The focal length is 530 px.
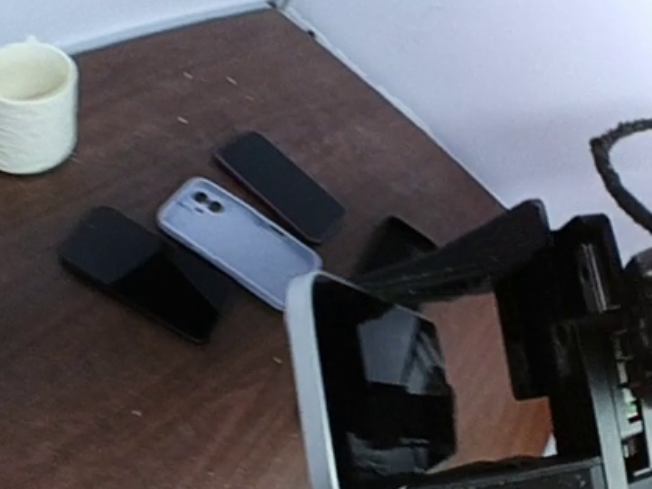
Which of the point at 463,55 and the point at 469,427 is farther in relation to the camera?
the point at 463,55

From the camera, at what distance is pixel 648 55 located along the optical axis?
0.57 meters

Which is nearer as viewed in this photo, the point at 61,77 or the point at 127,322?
the point at 127,322

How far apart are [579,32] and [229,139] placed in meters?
0.48

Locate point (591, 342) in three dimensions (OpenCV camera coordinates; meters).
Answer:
(0.093, 0.034, 0.165)

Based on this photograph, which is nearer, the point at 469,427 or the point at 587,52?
the point at 469,427

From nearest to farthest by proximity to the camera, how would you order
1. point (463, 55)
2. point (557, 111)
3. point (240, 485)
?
point (240, 485), point (557, 111), point (463, 55)

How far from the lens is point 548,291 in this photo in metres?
0.20

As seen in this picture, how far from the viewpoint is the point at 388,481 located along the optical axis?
15.8cm

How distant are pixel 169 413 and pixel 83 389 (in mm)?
68

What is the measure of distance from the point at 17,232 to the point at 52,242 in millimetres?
34

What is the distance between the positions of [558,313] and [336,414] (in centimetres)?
10.3

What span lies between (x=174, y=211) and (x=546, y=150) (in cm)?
53.6

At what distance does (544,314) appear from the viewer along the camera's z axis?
0.651 ft

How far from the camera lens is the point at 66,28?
1.803ft

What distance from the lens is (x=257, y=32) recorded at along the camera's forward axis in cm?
74.3

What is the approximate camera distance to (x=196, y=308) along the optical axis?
1.408 feet

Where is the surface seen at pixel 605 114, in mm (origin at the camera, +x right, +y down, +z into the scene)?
(386, -183, 646)

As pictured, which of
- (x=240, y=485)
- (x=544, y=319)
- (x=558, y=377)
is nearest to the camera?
(x=558, y=377)

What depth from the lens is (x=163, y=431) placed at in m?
0.36

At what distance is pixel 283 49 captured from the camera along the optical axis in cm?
74.1

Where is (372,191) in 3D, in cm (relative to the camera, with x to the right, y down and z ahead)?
(5.6, -6.4, 62.9)

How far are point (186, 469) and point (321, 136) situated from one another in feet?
1.42
